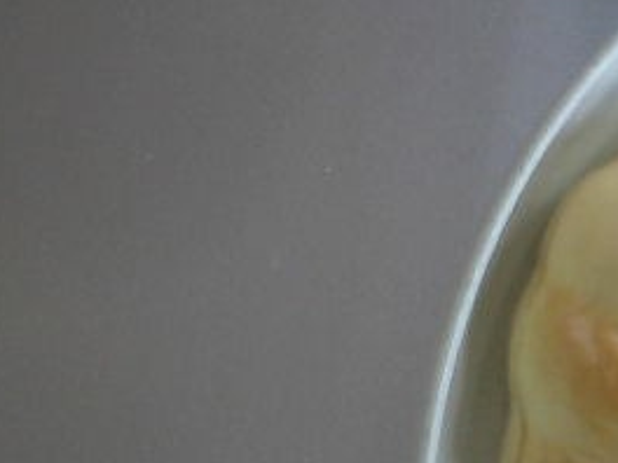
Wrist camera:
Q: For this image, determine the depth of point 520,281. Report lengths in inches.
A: 7.5 inches
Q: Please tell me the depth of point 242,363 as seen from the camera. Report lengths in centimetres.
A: 38.6 centimetres
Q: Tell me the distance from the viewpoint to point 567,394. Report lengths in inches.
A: 6.9 inches
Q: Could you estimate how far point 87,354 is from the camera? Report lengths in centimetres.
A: 36.2 centimetres
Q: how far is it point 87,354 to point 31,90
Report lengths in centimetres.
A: 9.0 centimetres
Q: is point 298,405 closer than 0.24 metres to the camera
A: Nope
